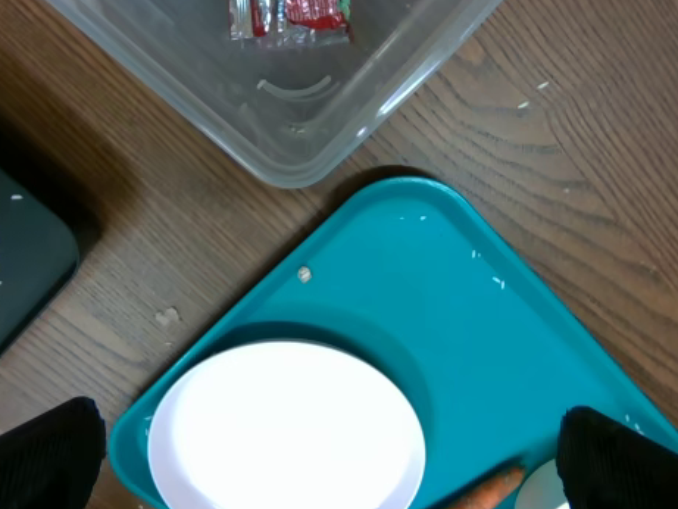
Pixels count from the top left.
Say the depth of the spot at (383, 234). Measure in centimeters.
I'd say 29.1 cm.
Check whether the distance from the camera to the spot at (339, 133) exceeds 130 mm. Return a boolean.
true
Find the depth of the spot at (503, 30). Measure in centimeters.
I'd say 26.0 cm.
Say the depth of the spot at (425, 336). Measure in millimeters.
Looks like 315 mm.
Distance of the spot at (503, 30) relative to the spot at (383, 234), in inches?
5.1 in or so.
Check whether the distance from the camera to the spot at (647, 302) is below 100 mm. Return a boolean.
false
